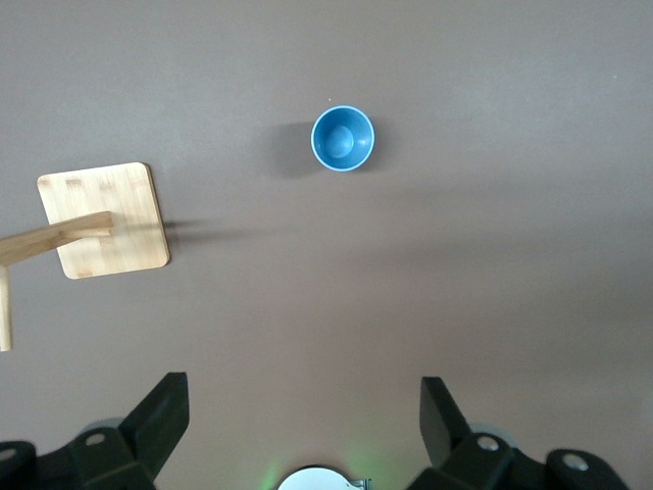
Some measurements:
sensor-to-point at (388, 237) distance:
63.4 centimeters
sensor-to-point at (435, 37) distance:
56.8 centimeters
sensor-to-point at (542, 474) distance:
10.0 centimeters
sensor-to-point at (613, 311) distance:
68.7 centimeters
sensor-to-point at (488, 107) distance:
59.5 centimeters
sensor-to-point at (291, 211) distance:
61.6 centimeters
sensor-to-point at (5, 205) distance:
59.0 centimeters
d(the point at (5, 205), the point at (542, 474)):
74.1 centimeters
